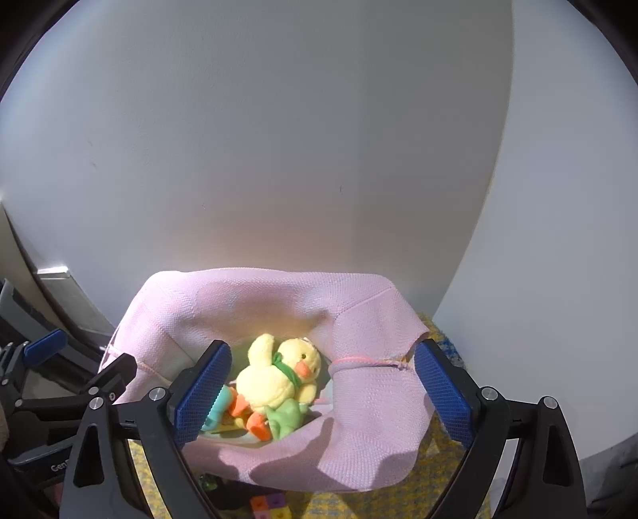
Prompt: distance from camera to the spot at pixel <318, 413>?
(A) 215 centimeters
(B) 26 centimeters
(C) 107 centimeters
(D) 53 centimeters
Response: B

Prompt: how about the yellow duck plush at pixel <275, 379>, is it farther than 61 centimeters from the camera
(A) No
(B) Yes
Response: A

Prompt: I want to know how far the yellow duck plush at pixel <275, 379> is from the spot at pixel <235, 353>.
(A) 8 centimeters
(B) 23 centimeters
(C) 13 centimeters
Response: A

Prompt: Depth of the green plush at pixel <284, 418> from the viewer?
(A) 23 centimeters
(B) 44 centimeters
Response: A

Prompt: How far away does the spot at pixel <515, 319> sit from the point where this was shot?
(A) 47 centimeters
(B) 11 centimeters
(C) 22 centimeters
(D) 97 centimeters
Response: C

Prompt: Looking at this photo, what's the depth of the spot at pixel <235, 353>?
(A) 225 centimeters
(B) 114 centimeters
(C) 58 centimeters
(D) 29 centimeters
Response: D

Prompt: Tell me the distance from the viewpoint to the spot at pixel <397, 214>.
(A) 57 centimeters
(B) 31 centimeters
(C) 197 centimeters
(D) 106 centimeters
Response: B

